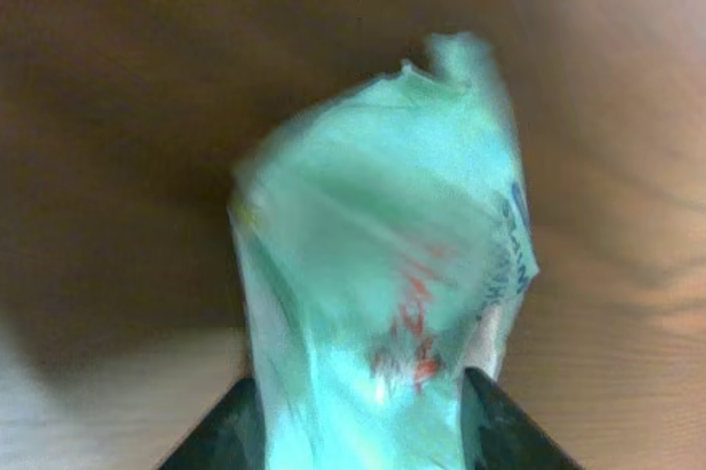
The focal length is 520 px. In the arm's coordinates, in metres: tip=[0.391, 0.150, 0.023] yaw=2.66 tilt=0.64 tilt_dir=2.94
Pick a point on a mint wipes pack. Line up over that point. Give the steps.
Mint wipes pack: at (381, 214)
Going straight down, the gripper lands at: (293, 371)
Offset right in the picture ≈ 0.024 m
Offset up in the picture ≈ 0.030 m
Picture right, in the arm's axes = (cos(yaw), sin(yaw)) = (cos(2.66), sin(2.66)) = (-0.886, 0.463)
Picture up, in the arm's axes = (-sin(yaw), cos(yaw)) = (-0.463, -0.886)
Move = offset right · picture right + offset up · picture up = 0.024 · (-0.886, 0.463) + 0.030 · (-0.463, -0.886) = (-0.035, -0.015) m
Target = tip + move = (0.391, 0.150) + (-0.035, -0.015) = (0.356, 0.135) m
Distance to move = √((-0.035)² + (-0.015)²) = 0.038 m
Lined up before the move (within 0.02 m)? 0.038 ≥ 0.02, so no
